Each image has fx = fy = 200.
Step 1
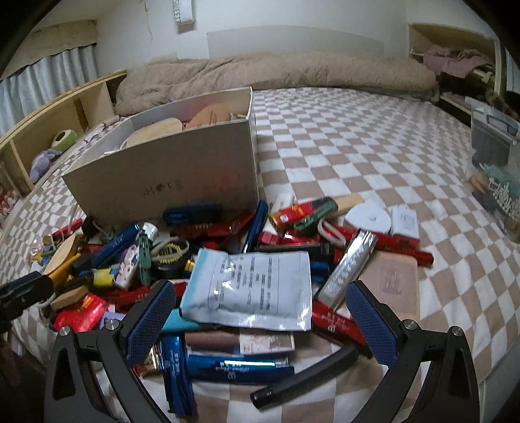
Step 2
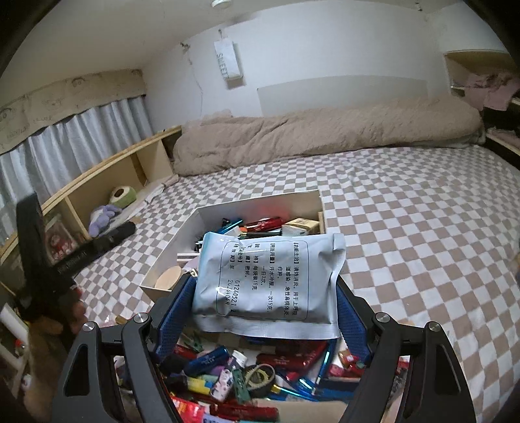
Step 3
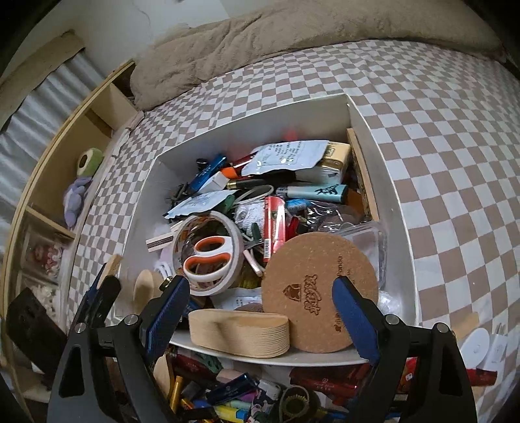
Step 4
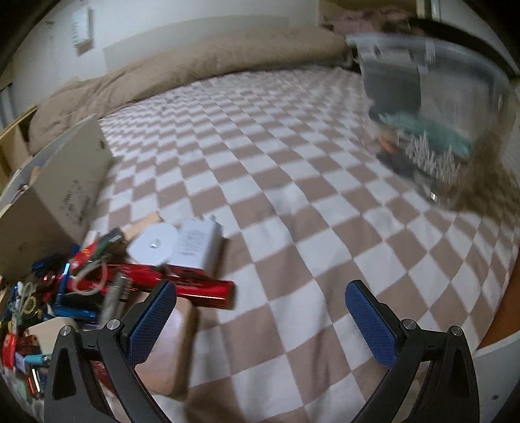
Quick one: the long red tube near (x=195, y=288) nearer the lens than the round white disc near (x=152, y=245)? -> yes
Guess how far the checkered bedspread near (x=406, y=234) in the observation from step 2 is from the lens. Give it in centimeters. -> 36.9 centimeters
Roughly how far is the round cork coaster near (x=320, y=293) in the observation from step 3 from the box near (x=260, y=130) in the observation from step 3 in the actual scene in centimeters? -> 21.5 centimeters
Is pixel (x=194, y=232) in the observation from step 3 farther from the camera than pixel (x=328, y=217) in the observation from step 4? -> yes
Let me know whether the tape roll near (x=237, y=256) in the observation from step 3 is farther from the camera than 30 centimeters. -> no
